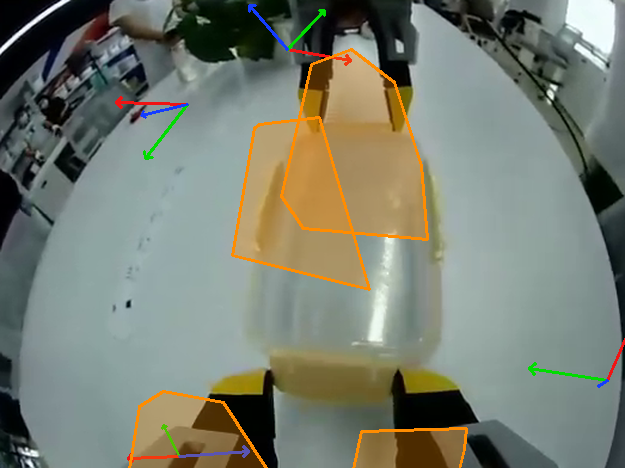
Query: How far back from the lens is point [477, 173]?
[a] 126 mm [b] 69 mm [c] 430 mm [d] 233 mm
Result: [d]
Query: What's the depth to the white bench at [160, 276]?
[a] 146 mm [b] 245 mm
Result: [b]
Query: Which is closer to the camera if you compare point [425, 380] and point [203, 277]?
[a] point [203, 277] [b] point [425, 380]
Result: [b]
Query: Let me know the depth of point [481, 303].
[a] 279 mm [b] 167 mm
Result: [b]
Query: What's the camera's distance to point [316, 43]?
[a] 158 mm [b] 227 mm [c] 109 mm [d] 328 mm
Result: [a]
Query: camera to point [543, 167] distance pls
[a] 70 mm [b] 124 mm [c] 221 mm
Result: [c]
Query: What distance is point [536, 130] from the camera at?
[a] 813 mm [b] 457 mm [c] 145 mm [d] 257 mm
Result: [d]
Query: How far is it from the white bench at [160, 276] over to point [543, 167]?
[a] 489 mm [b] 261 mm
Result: [a]
